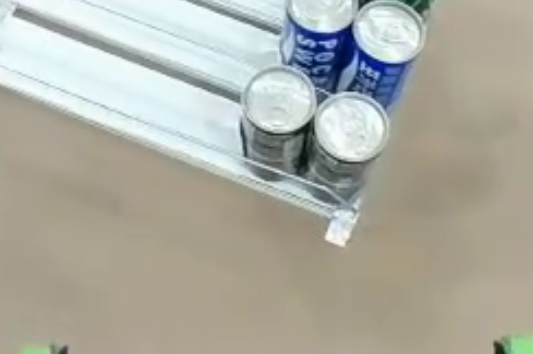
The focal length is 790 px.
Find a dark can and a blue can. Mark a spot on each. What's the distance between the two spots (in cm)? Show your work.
Dark can: at (278, 95), depth ≈ 55.0 cm
Blue can: at (322, 5), depth ≈ 56.1 cm
Gap across the image ≈ 7.2 cm
Depth gap = 56.1 − 55.0 = 1.1 cm
Distance = √(gap across the image² + depth gap²) = √(7.2² + 1.1²) = 7.3 cm
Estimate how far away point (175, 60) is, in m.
0.691
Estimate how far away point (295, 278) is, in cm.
62.7
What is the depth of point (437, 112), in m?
0.691
